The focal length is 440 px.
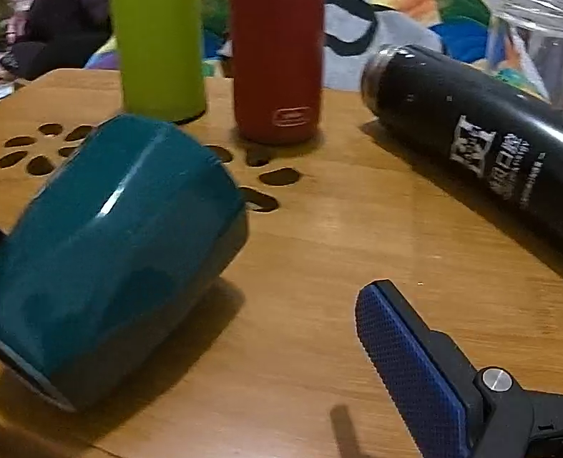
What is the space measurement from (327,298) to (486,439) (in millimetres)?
119

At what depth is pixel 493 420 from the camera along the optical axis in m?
0.072

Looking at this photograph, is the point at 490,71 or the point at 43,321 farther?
the point at 490,71

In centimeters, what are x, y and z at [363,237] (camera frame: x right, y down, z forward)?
(4.0, 0.5, 21.7)

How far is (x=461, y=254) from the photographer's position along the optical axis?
0.210 meters

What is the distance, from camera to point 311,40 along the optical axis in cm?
24.3

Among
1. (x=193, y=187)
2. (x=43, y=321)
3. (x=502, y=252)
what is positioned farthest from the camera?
(x=502, y=252)

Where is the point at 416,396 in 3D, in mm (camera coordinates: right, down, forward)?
(31, 37, 90)

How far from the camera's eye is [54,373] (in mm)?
109

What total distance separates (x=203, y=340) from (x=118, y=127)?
85 mm

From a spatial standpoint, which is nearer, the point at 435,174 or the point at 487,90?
the point at 487,90

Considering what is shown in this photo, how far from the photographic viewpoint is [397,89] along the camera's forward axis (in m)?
0.260

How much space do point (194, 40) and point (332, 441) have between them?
0.847 feet

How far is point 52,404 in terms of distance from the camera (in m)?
0.133

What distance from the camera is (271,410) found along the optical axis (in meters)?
0.143

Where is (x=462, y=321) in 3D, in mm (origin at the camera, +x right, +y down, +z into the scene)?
(80, 41, 178)

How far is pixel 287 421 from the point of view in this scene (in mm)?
140

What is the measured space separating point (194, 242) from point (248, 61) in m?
0.152

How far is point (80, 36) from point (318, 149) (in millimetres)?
683

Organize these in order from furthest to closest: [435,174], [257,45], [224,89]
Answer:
1. [224,89]
2. [435,174]
3. [257,45]

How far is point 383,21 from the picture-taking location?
57.4cm

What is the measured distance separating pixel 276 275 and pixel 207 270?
51 millimetres
